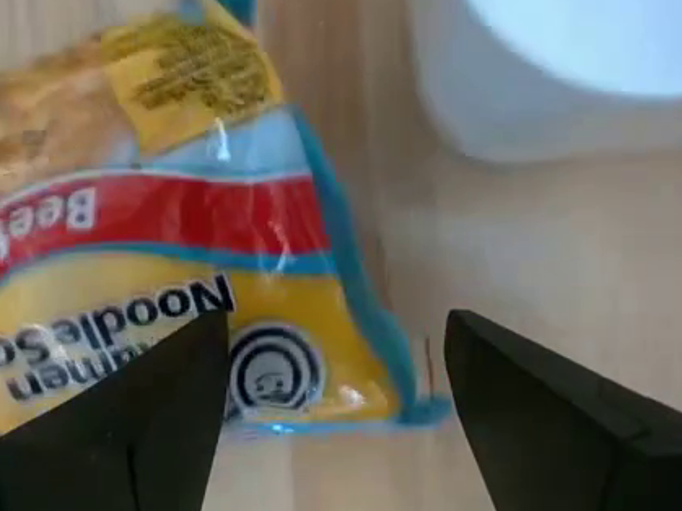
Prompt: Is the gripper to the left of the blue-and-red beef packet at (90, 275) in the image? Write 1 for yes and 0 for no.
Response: 0

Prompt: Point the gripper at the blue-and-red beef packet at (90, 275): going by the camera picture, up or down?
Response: up

